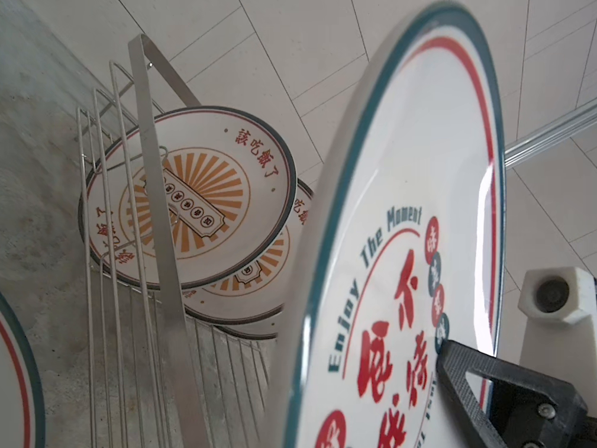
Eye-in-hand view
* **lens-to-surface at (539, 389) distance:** 19.9 cm
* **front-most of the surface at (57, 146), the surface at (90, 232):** the surface at (90, 232)
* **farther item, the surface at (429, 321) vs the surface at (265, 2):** the surface at (265, 2)
